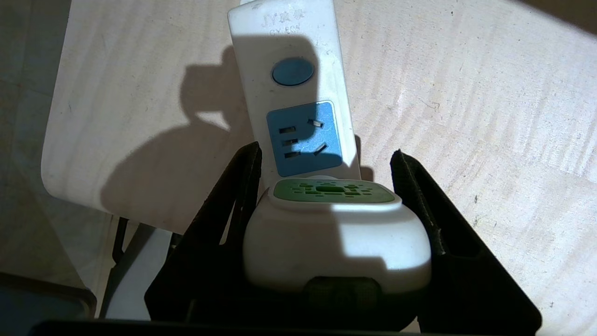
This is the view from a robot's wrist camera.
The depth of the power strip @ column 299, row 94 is 13.5cm.
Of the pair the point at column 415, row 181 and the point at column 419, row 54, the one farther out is the point at column 419, row 54.
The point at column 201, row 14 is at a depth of 14.2cm.
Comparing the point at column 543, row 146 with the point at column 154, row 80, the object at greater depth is the point at column 543, row 146.
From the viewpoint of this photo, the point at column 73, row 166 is 15.8cm away.
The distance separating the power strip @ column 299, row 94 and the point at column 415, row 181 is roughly 6.4cm.
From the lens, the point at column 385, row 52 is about 15.4cm away.
